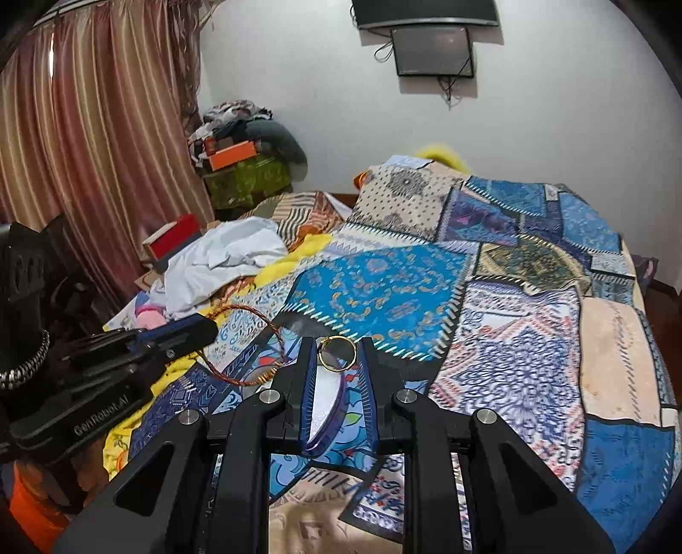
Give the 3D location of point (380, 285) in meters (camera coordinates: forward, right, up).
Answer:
(0.355, 0.066, -0.004)

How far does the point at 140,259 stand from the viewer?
140.6 centimetres

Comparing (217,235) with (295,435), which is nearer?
(295,435)

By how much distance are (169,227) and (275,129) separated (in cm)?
88.2

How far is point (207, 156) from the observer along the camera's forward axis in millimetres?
1393

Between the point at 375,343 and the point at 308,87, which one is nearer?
the point at 375,343

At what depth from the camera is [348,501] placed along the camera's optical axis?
0.131 metres

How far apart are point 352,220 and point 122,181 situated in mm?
1575

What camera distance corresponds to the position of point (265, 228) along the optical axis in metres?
0.997

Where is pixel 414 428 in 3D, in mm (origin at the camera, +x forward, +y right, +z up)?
(64, 23, -42)

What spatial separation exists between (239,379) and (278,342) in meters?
0.065

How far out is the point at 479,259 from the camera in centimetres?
40.1

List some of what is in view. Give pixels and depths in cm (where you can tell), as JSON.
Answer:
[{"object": "curtain", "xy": [85, 149]}, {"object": "patchwork bedspread", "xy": [490, 307], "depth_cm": 28.4}, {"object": "small gold ring", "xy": [337, 359]}]

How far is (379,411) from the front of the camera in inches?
2.89

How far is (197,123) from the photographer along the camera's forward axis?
5.304ft

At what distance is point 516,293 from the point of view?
0.280 m

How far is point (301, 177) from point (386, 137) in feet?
2.311

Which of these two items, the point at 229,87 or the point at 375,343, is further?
the point at 229,87
